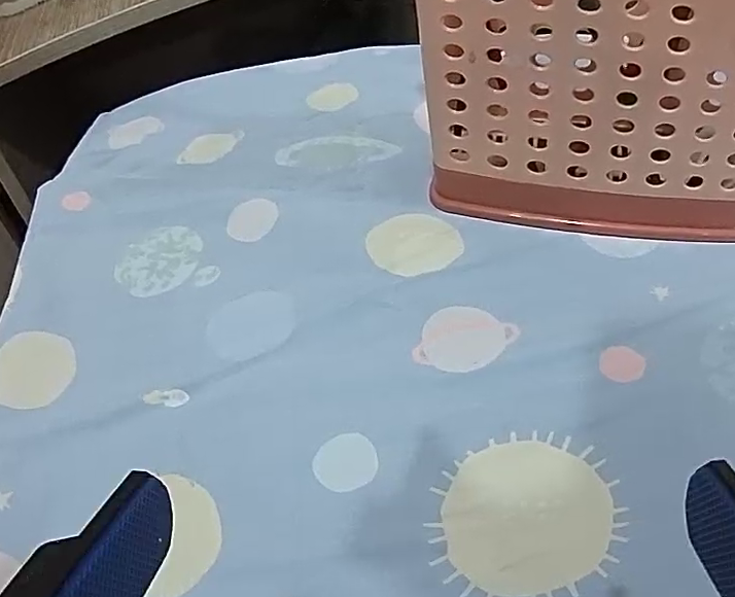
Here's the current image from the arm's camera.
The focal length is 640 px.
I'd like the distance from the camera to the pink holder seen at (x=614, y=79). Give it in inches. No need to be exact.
9

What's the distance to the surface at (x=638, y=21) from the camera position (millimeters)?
215

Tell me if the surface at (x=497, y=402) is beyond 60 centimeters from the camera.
No

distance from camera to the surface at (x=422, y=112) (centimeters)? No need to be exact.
39

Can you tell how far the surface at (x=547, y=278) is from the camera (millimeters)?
283

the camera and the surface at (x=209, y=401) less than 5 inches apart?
No

